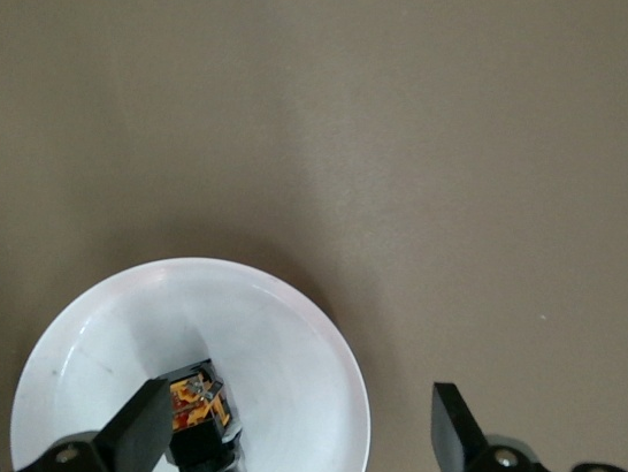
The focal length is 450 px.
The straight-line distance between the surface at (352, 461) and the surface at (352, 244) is 11.6 cm.
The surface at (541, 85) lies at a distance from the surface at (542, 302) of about 12.4 cm.
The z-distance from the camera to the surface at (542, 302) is 25.2 cm.
